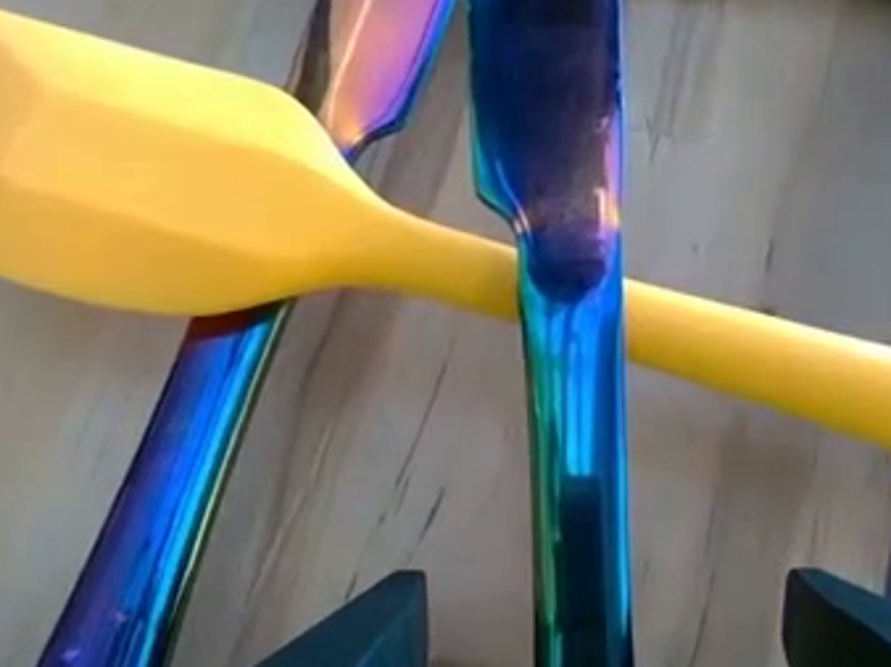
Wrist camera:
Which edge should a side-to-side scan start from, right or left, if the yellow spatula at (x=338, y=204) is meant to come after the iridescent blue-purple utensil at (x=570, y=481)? right
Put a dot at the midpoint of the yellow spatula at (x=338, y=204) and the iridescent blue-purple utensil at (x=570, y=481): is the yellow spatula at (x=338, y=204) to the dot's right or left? left
